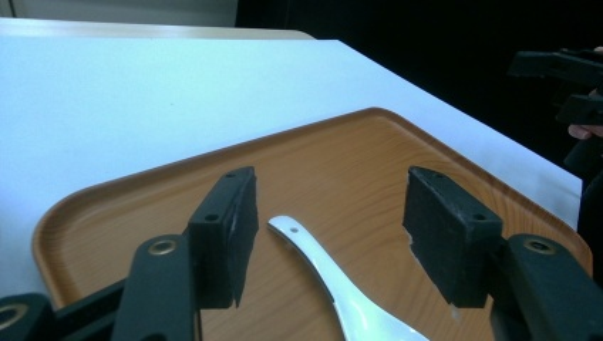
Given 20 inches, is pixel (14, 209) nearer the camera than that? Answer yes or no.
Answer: yes
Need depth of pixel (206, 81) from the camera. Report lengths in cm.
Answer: It's about 33.8 centimetres away.
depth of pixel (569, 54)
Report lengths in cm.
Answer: Somewhere near 32.7 centimetres.
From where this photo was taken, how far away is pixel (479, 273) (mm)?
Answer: It's 72 millimetres away.
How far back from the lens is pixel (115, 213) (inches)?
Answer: I'd say 7.0 inches.
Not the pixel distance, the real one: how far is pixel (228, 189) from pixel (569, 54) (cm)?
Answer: My estimate is 41.2 centimetres.
